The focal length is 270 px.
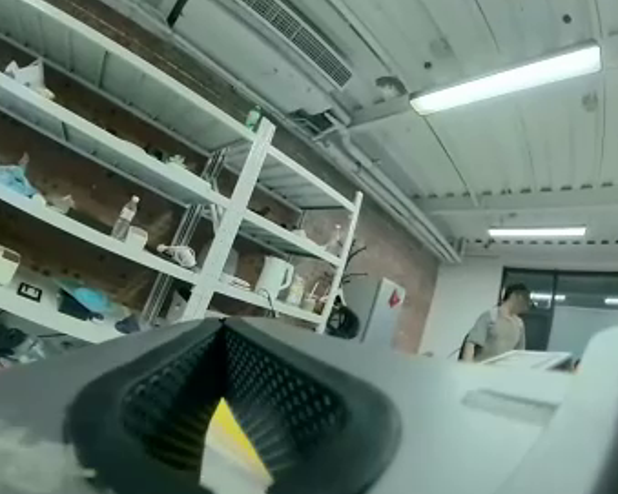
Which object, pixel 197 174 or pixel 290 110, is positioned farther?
pixel 290 110

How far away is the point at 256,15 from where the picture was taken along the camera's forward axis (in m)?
1.244

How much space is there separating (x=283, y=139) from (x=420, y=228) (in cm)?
247.8

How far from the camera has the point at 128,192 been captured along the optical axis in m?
1.465

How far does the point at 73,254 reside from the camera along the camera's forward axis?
1.279m

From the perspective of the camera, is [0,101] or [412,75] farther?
[412,75]

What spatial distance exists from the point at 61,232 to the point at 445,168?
11.843 feet

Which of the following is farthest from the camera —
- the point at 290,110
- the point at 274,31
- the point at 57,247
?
the point at 290,110

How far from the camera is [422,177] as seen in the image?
3407mm

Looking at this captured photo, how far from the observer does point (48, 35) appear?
2.270 feet

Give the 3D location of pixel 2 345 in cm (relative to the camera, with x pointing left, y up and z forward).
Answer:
(138.7, -61.2, 82.2)

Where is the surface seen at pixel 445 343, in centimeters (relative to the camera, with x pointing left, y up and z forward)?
(-238.4, -169.1, 493.6)

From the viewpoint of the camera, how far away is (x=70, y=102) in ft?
3.505

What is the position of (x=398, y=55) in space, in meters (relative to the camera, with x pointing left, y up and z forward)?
(-0.733, 1.302, 1.745)

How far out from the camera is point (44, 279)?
1.014 metres

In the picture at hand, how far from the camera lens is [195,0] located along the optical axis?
44.29 inches

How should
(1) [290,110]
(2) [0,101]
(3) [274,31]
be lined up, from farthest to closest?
(1) [290,110] > (3) [274,31] > (2) [0,101]

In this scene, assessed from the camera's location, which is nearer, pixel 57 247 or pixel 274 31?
pixel 57 247

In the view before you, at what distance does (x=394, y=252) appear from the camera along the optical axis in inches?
158.55

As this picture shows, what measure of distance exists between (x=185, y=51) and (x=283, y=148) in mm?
1190

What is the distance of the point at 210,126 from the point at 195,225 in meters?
0.710

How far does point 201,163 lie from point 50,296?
1.297 metres

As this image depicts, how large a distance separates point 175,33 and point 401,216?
3.328m
